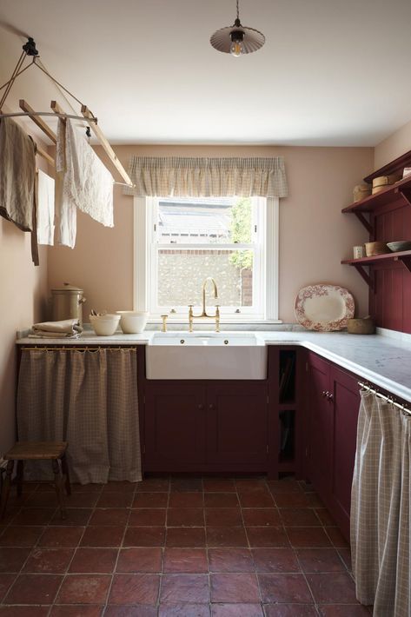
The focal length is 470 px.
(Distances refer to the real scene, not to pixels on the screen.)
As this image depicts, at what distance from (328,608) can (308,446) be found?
49.5 inches

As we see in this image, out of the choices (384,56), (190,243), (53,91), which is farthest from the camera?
(190,243)

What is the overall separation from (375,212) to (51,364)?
8.79 ft

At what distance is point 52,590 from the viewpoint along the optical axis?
1976 millimetres

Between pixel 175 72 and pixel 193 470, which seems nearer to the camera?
pixel 175 72

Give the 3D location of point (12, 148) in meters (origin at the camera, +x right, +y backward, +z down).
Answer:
(-0.98, -2.36, -0.81)

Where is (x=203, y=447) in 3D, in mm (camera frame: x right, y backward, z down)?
(-12, -3123, 929)

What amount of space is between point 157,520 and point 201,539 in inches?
12.1

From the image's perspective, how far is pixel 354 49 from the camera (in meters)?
2.29

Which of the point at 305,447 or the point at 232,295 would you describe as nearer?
the point at 305,447

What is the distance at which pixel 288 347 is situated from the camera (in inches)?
123

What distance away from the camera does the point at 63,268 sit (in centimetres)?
375

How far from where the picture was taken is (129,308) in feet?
12.4

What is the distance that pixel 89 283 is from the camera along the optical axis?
3764 mm

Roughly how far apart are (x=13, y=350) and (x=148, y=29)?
205 centimetres

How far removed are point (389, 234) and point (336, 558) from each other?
2.24 metres

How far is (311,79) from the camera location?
2604mm

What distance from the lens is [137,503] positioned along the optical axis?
2.78m

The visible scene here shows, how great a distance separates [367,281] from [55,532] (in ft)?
9.28

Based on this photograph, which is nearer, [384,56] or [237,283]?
[384,56]

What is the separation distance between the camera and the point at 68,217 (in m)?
2.60

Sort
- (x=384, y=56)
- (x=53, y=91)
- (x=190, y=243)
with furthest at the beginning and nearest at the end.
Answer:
(x=190, y=243)
(x=53, y=91)
(x=384, y=56)

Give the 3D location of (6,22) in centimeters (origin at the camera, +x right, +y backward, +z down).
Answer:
(-89, -207, -128)
